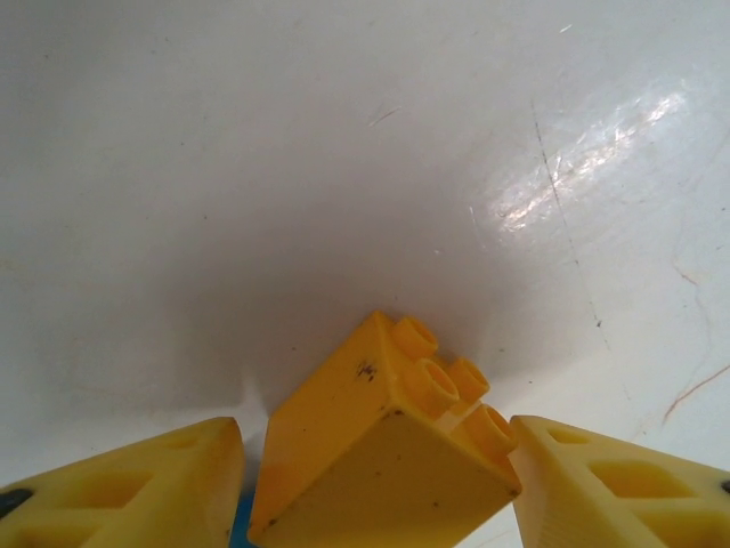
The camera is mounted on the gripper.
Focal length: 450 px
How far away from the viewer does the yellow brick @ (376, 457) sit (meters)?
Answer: 0.071 meters.
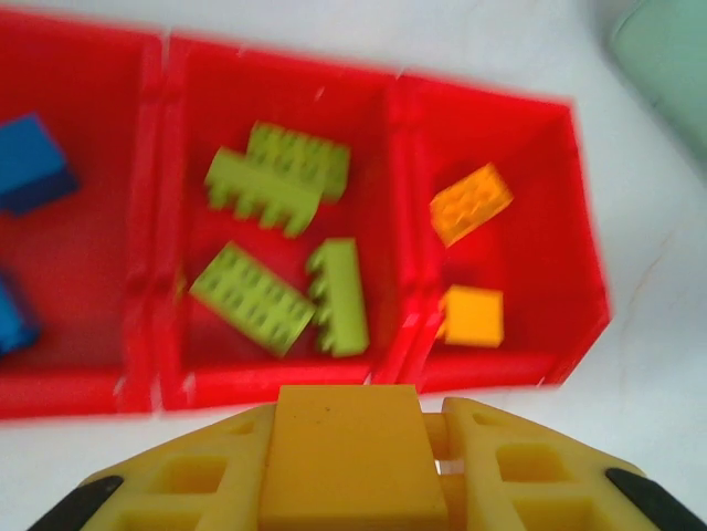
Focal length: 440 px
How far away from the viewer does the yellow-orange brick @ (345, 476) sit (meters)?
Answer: 0.068 meters.
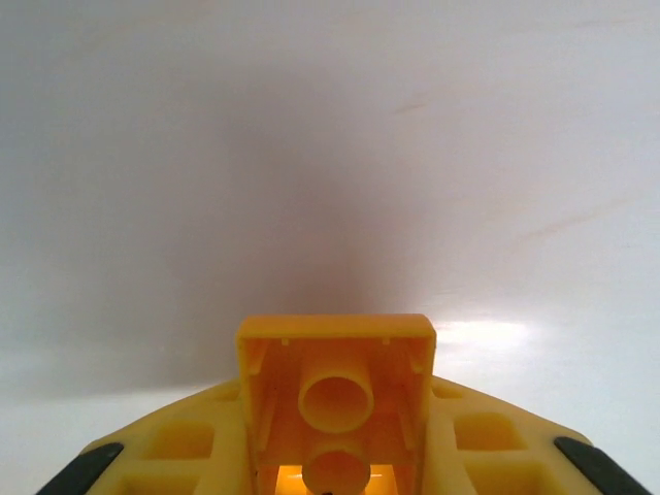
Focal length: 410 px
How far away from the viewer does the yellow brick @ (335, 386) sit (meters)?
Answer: 0.070 meters.
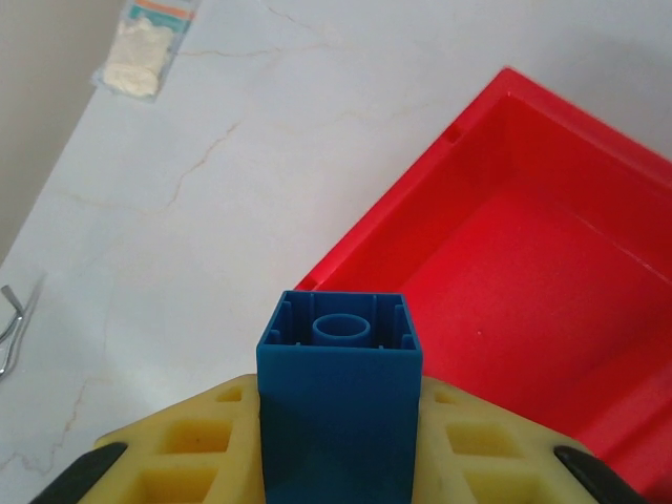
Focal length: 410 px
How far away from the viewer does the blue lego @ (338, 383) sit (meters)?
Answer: 0.075 meters.
